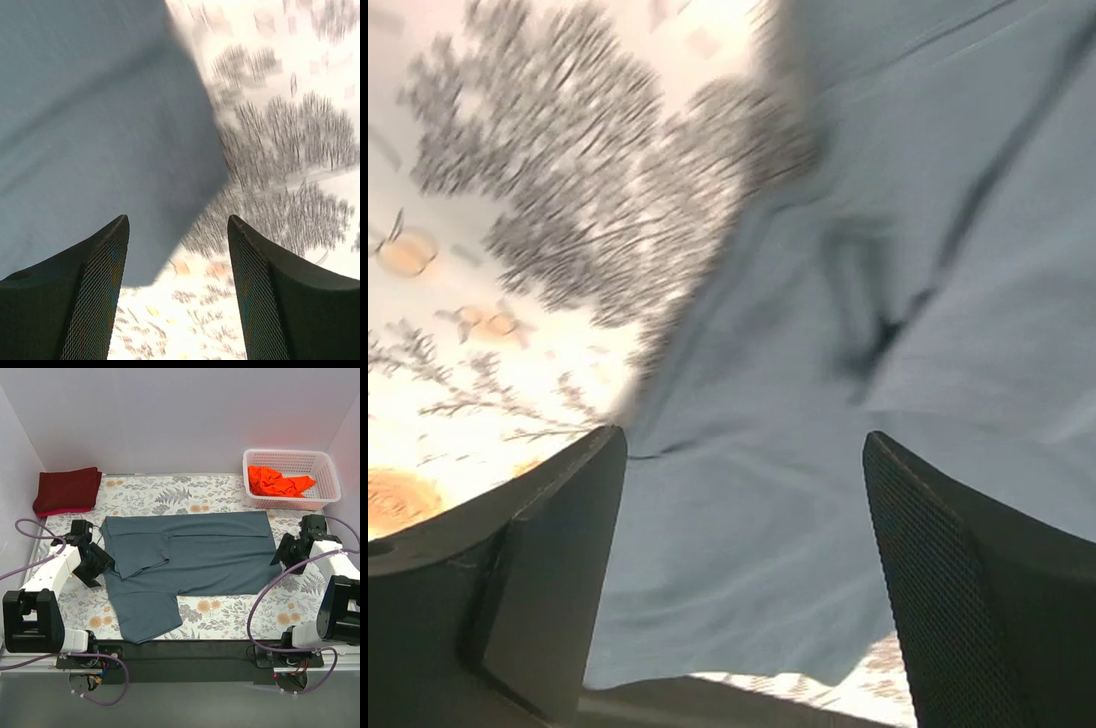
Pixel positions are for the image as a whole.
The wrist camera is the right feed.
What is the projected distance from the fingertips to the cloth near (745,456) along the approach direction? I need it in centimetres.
Around 3.6 centimetres.
